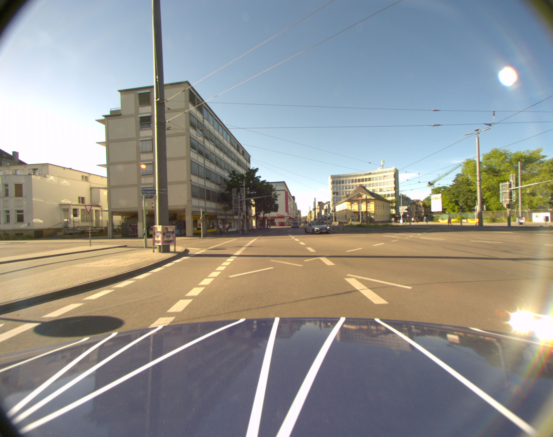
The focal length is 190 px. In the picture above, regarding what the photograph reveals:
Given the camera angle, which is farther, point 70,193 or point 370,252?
point 70,193

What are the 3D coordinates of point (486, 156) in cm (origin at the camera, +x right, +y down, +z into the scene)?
(6616, -2034, 6156)

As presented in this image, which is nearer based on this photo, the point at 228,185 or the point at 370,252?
the point at 370,252

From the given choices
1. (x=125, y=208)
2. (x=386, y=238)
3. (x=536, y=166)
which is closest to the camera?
(x=386, y=238)

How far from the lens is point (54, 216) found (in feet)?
99.3

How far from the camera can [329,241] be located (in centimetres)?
1530

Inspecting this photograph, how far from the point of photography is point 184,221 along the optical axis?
2817 cm

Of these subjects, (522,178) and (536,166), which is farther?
(522,178)

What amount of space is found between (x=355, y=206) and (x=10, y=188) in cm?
8120

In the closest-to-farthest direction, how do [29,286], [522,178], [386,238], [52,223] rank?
[29,286]
[386,238]
[52,223]
[522,178]

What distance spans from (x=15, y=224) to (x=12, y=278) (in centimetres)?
3605

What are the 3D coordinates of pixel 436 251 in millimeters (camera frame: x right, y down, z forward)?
(7903, 1515, 9658)

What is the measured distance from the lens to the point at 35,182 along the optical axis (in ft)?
92.3

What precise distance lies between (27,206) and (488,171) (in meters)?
106

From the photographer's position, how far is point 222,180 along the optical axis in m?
34.1

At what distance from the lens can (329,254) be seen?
9.42m

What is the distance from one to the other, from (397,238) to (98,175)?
50436mm

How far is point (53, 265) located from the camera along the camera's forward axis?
26.3 ft

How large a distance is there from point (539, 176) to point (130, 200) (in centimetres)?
8679

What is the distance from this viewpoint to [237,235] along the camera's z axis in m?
26.1

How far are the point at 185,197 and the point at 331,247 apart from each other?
2013 centimetres

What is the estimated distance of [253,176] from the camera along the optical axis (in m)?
31.5

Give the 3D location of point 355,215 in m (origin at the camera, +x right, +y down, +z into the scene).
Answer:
(29.47, -1.85, 73.12)
